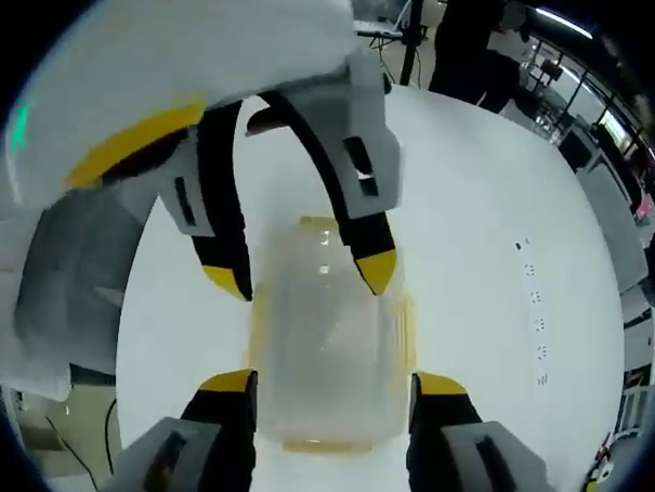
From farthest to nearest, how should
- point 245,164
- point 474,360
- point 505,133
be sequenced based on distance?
point 505,133 > point 245,164 > point 474,360

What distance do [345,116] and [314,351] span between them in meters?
0.205

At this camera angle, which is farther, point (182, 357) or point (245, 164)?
point (245, 164)

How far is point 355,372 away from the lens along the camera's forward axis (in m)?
0.197

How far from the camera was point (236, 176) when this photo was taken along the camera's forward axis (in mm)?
318

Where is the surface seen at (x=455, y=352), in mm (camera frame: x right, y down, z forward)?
(140, 114, 201)

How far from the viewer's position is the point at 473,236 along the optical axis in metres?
0.268

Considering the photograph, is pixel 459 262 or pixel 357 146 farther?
pixel 459 262

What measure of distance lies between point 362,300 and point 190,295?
0.659ft

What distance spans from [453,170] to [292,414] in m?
0.411

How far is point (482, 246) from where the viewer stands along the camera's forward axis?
10.30 inches

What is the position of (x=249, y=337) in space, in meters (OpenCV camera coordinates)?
(-0.081, 0.094, 0.212)

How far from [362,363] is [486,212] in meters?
0.286

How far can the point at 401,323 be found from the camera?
219mm

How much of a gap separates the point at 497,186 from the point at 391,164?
382mm

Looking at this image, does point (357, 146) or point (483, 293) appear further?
point (483, 293)

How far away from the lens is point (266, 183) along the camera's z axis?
1.008 ft

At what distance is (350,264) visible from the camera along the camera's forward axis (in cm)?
25.0

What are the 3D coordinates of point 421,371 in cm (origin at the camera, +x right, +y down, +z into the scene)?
(9.7, 12.7, 19.4)

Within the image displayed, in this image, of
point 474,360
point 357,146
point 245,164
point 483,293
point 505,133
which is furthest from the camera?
point 505,133

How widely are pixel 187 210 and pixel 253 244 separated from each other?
17.5 cm

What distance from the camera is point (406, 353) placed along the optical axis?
20.4 cm

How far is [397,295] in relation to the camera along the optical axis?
23.3cm
